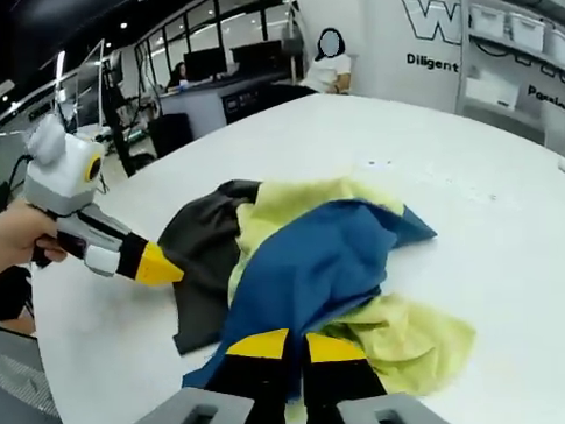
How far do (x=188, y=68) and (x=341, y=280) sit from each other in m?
2.875

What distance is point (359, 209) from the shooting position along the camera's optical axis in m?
0.198

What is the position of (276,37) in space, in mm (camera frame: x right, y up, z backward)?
(-110, 2544, -2938)

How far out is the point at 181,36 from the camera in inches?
153.35

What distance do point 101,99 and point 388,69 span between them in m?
2.490

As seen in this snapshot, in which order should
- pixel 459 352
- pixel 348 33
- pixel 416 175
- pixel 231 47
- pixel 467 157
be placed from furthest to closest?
1. pixel 231 47
2. pixel 348 33
3. pixel 467 157
4. pixel 416 175
5. pixel 459 352

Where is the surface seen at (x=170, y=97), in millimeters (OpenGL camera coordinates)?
(-1206, 1237, -2244)

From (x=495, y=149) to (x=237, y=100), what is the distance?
6.618 ft

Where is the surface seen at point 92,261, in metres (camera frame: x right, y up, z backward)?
(-0.159, -0.039, -0.157)

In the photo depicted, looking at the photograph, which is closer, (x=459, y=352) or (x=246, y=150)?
(x=459, y=352)

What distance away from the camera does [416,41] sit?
1.686 m

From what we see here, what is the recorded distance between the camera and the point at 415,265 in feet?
0.750

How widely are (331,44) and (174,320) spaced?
7.588ft

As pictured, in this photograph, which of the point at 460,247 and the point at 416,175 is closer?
the point at 460,247

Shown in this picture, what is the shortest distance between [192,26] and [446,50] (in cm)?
442.6

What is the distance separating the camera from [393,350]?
14.5cm

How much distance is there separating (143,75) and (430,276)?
716.6 centimetres

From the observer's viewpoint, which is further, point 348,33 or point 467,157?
point 348,33

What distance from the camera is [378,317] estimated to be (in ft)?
0.504

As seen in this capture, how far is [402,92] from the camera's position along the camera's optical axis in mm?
2081

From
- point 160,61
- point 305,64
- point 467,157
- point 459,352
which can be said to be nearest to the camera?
point 459,352

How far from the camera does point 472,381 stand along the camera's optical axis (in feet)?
0.386

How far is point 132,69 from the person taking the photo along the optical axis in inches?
187.41
